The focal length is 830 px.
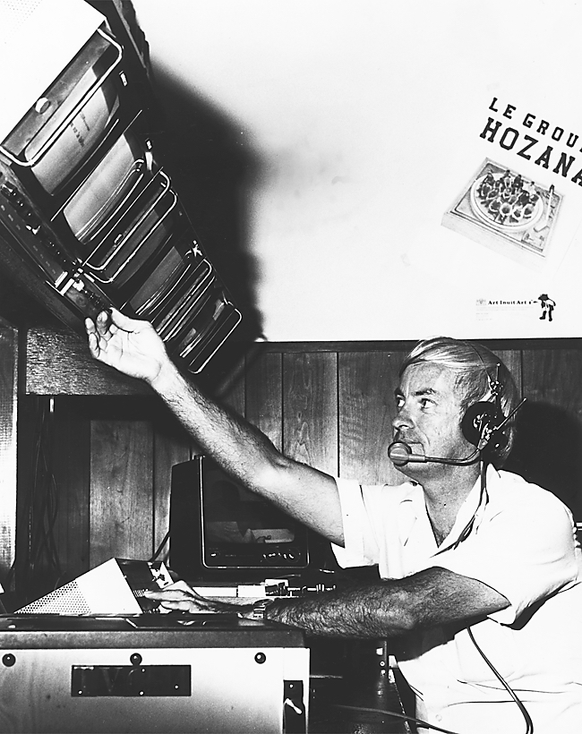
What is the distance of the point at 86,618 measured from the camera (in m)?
1.20

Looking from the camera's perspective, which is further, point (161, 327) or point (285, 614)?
point (161, 327)

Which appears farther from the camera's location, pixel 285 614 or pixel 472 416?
pixel 472 416

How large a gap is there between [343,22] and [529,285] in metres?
0.97

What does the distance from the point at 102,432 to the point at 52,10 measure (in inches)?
72.2

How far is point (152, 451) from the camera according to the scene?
261cm

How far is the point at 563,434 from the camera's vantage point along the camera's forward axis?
2.57 metres

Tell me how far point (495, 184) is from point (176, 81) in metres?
1.01

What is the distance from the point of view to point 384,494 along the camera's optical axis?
6.60 ft

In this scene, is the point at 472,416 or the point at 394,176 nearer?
the point at 472,416

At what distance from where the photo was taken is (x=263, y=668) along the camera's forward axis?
3.52 feet

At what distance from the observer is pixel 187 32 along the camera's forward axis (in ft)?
7.64

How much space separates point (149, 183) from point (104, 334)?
0.33 meters

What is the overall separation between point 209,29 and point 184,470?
125 centimetres

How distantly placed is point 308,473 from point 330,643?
15.7 inches

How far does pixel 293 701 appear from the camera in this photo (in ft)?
3.49

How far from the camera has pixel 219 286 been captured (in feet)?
7.50

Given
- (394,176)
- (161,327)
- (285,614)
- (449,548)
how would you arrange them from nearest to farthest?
1. (285,614)
2. (449,548)
3. (161,327)
4. (394,176)

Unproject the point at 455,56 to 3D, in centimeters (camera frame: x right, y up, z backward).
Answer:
(47, 89, -238)

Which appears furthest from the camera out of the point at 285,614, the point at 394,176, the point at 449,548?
the point at 394,176

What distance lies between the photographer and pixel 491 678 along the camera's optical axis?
1625 mm

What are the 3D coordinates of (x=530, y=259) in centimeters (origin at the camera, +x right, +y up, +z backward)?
(75, 34, -260)

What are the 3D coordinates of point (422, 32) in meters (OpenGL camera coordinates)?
(0.37, 0.95, -2.37)
